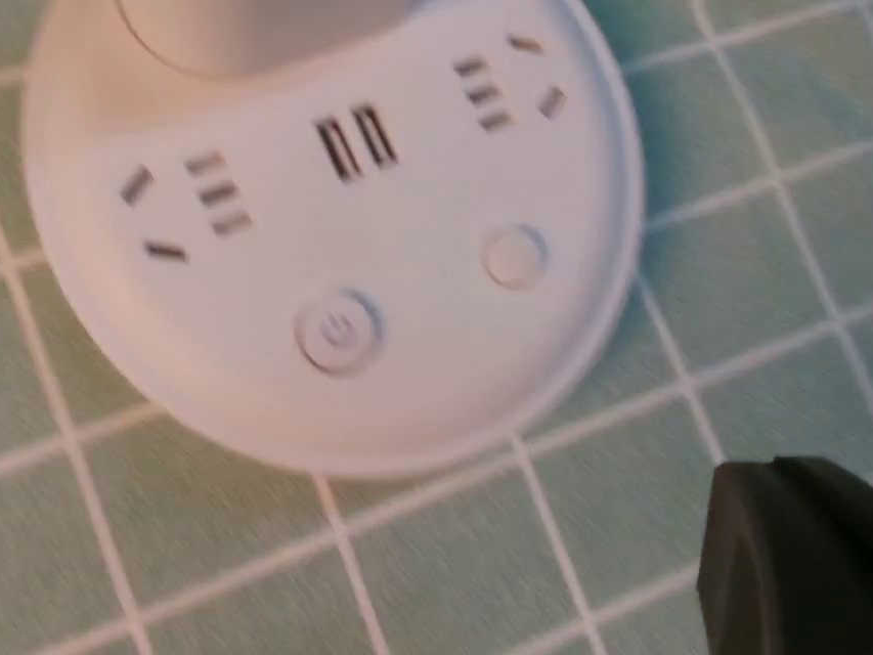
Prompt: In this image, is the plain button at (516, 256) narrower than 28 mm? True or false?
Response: true

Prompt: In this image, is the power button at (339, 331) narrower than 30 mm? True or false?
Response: true

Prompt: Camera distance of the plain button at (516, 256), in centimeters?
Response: 18.7

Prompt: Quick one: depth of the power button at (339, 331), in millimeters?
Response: 176

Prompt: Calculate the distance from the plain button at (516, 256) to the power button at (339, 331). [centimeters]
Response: 3.9

